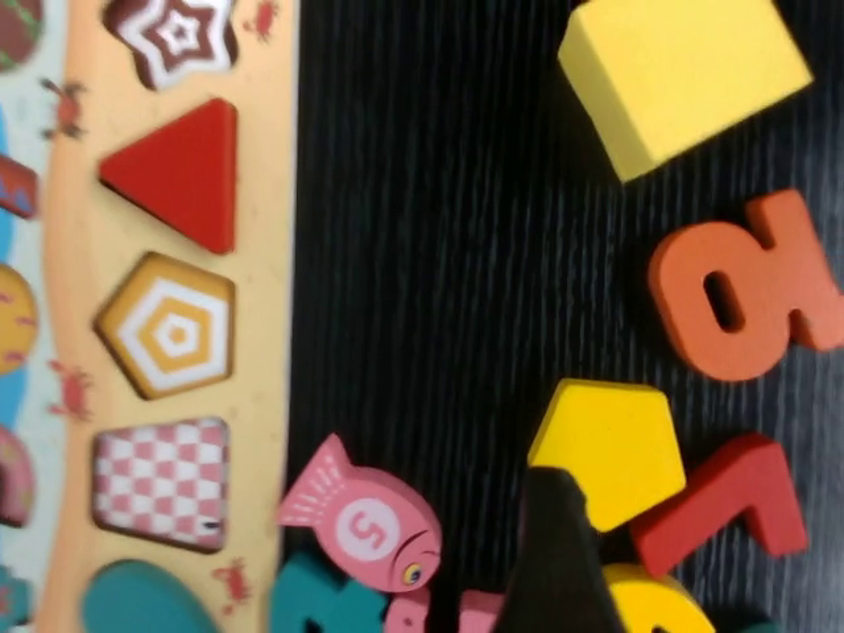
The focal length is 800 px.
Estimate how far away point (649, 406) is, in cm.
17.2
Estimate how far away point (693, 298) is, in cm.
17.3
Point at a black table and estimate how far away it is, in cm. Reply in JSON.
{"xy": [435, 264], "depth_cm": 18.8}
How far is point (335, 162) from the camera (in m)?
0.19
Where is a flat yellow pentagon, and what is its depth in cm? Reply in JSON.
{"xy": [609, 450], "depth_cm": 17.2}
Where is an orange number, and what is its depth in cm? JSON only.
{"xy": [745, 297], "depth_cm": 17.3}
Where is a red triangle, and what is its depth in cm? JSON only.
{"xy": [178, 173], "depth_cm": 18.5}
